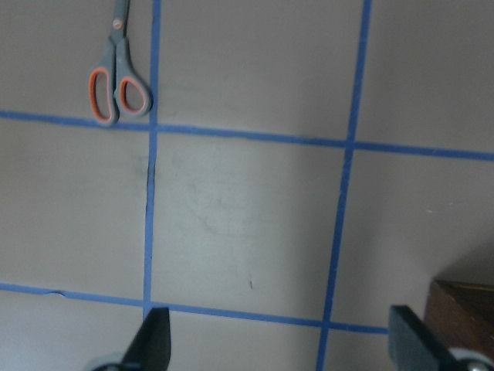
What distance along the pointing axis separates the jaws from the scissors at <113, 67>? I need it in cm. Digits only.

29.1

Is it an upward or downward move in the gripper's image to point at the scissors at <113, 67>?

up

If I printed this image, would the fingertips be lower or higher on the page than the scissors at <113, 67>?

lower

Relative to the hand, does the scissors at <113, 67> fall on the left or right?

left

